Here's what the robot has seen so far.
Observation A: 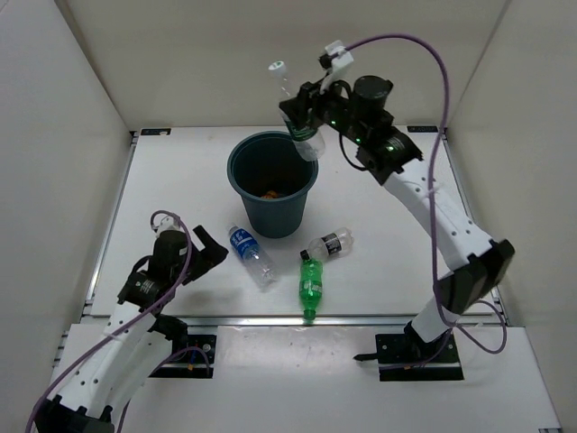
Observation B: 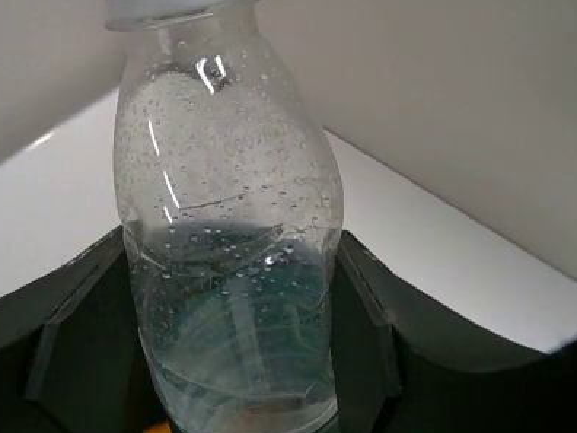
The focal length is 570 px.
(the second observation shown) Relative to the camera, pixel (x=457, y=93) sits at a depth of 55.6 cm.
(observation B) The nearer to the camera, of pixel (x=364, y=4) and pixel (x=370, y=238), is pixel (x=364, y=4).
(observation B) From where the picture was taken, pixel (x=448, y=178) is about 64.6 cm away.
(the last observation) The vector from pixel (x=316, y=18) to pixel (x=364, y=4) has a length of 7.6 cm.
